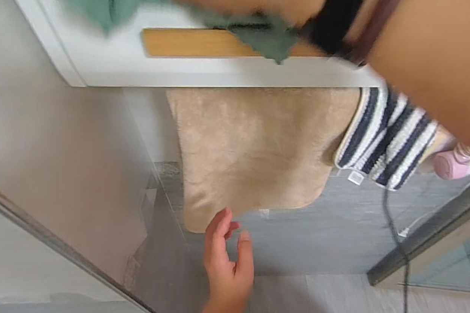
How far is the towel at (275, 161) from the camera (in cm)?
50.1
